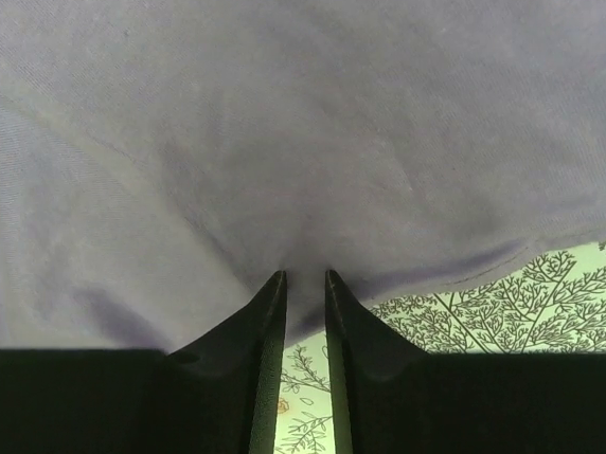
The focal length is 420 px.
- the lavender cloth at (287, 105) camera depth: 0.114 m
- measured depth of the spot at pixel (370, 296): 0.150 m
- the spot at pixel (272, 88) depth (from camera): 0.112 m
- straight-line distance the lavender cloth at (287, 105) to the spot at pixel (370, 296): 0.074 m
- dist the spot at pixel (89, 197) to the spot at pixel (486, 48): 0.129 m
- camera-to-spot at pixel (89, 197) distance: 0.142 m
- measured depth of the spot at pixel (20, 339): 0.190 m
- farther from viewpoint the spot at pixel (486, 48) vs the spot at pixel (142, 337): the spot at pixel (142, 337)
